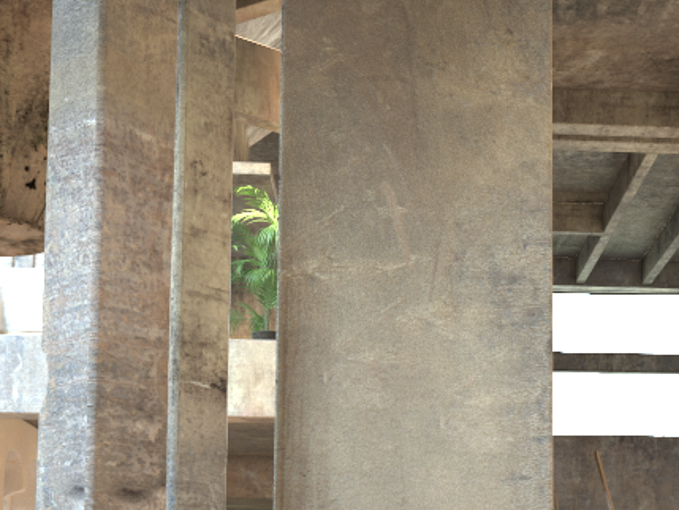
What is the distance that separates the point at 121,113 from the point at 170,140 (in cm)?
21

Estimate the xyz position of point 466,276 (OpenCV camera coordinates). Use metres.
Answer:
(0.50, 0.08, 5.62)

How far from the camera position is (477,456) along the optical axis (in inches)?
214

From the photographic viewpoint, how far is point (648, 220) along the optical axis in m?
27.0

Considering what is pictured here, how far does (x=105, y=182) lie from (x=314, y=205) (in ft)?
3.34

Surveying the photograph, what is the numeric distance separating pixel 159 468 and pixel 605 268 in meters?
25.5

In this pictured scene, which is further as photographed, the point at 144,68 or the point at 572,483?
the point at 572,483

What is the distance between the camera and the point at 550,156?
5.75m

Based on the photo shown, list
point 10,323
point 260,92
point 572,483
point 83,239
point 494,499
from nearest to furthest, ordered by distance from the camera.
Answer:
1. point 83,239
2. point 494,499
3. point 260,92
4. point 10,323
5. point 572,483

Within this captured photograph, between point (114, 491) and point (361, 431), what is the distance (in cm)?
111

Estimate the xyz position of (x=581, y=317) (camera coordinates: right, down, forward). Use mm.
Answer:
(10089, 2516, 58045)

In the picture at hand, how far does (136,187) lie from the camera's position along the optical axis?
5054 mm

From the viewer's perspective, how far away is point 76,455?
474cm

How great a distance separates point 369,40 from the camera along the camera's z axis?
19.3ft

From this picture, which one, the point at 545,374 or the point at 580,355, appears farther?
the point at 580,355

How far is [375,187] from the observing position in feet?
18.8

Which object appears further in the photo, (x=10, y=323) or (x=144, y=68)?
(x=10, y=323)

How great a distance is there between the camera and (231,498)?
19.5 meters

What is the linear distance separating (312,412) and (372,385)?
0.85 feet

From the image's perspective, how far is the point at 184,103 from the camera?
23.0 feet

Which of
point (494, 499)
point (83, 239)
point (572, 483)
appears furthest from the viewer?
point (572, 483)

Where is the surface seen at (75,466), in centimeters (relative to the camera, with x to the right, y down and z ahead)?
(-88, 71, 474)

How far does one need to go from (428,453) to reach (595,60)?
1531cm
